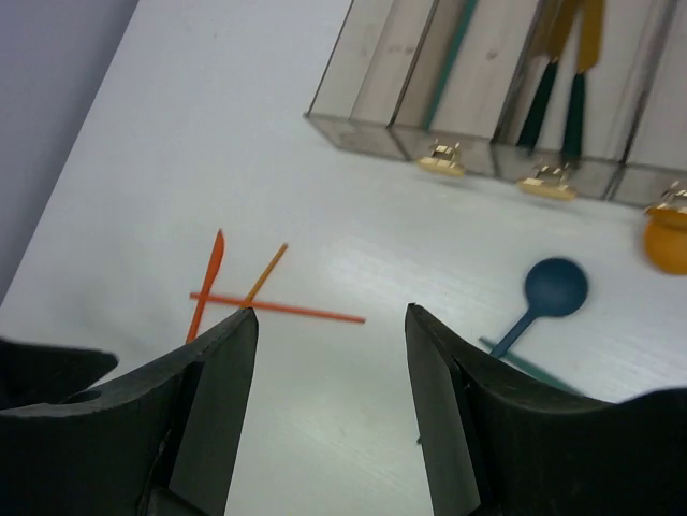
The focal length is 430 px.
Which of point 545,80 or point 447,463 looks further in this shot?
point 545,80

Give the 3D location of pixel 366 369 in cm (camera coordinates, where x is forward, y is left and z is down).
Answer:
(35.2, -1.7, 8.9)

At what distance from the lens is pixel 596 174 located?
27.3 centimetres

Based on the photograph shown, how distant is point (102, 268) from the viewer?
0.513m

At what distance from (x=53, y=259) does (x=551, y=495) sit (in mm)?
654

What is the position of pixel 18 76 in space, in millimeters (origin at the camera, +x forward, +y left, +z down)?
(540, 421, -237)

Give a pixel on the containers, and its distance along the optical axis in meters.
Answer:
(483, 65), 0.369 meters

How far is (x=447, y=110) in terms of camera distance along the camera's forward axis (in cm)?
37.2

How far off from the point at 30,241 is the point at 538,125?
65.1cm

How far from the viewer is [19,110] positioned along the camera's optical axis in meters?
0.552

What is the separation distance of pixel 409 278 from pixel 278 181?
0.174m

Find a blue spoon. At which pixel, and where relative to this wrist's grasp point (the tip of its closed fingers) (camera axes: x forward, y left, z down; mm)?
(553, 288), offset (147, -151, 0)

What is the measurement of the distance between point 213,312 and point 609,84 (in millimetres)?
400

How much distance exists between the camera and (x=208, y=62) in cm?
51.9

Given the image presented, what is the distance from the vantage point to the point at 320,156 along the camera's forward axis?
0.419 meters

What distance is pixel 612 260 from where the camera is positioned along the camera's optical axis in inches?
11.67

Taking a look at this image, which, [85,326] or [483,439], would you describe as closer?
[483,439]

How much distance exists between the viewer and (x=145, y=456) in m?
0.067
